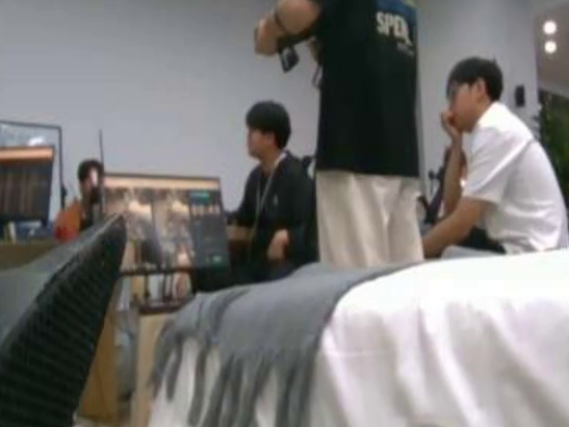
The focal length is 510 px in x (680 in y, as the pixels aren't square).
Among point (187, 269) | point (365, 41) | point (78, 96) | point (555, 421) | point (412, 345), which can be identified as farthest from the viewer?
point (78, 96)

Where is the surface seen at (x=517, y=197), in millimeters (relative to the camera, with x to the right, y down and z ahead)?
(775, -40, 1652)

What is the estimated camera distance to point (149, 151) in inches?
174.35

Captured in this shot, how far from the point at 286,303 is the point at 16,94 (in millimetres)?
3999

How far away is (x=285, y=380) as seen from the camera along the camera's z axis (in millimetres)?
528

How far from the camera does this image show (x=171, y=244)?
213.4cm

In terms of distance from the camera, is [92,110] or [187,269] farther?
[92,110]

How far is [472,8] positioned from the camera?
5.036 m

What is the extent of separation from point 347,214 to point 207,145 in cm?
347.7

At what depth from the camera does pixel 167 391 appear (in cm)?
77.5

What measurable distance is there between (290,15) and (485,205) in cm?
81.8

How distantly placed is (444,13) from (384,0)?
4.246 m

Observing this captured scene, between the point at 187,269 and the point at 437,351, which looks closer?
the point at 437,351

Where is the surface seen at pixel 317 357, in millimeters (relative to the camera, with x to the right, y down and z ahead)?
(34, 108, 506)

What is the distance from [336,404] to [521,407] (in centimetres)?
18.1

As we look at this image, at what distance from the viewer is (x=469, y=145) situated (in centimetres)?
183.0

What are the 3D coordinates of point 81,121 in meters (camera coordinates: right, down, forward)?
(-1.625, -0.555, 4.165)

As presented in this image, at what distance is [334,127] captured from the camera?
4.616 feet

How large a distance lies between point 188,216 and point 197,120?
2.581 metres

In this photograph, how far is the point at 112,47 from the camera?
434.1cm

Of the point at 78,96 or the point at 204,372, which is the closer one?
the point at 204,372

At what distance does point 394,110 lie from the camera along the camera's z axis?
4.614 ft

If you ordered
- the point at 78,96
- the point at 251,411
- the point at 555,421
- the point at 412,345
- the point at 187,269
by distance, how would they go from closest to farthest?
the point at 555,421, the point at 412,345, the point at 251,411, the point at 187,269, the point at 78,96
